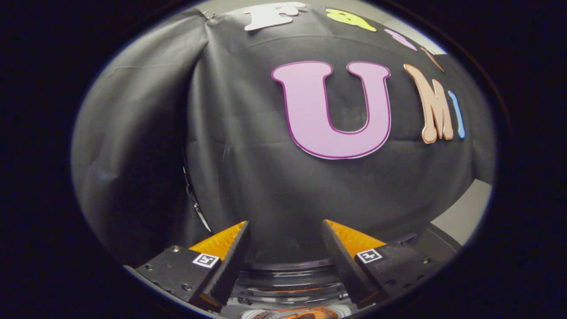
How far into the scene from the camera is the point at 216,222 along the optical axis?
310 mm

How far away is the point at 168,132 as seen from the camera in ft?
0.722

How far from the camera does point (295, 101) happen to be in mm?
326

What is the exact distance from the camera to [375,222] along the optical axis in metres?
0.367

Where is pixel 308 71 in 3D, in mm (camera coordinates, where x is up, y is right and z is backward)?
(272, 53, -292)

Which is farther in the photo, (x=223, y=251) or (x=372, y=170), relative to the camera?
(x=372, y=170)

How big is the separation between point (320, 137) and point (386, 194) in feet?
0.905

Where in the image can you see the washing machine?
(288,283)

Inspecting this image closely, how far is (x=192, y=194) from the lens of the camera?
297 mm

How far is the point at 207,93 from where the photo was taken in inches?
11.20

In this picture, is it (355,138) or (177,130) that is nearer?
(177,130)

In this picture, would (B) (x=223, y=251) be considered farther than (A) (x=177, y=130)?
No

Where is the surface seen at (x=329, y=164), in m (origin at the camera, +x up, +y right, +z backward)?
(0.002, 0.106, -0.355)

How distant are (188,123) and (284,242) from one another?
1.525 ft

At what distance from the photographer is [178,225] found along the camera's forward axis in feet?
0.773

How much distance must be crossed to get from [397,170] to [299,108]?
0.335 metres

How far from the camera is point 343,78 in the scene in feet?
0.928

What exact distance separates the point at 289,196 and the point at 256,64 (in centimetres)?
43.2
